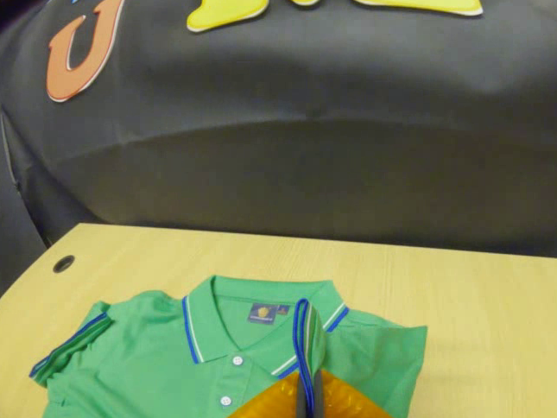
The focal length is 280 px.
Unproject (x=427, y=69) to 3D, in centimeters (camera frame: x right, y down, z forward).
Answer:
(14.4, -17.3, 21.9)

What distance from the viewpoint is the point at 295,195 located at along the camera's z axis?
36.0cm

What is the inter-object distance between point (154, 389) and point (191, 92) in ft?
1.250

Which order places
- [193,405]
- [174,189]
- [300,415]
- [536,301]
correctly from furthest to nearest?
[174,189], [536,301], [193,405], [300,415]

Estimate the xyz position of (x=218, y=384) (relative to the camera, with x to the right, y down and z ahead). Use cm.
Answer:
(-5.6, 16.6, 18.7)

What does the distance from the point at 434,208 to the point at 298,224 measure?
0.187 metres

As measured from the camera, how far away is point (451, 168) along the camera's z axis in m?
0.269

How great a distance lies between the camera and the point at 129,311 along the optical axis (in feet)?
0.923

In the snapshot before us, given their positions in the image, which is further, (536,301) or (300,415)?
(536,301)

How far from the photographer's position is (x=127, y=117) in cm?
37.2

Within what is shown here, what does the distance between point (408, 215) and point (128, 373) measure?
0.385 metres

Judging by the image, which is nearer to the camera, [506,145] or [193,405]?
[193,405]

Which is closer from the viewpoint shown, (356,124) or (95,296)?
(356,124)

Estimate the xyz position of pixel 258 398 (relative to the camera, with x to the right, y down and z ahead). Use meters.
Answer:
(-0.012, 0.094, 0.095)

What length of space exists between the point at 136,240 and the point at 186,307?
0.780 ft

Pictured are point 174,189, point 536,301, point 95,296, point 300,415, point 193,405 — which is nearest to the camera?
point 300,415

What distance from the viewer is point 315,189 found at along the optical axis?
13.63 inches

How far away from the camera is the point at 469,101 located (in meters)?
0.218

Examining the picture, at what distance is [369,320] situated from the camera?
0.776 feet

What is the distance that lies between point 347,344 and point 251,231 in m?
0.251

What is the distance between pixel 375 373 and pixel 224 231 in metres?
0.331

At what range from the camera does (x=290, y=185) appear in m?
0.354

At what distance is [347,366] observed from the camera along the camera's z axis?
192 millimetres
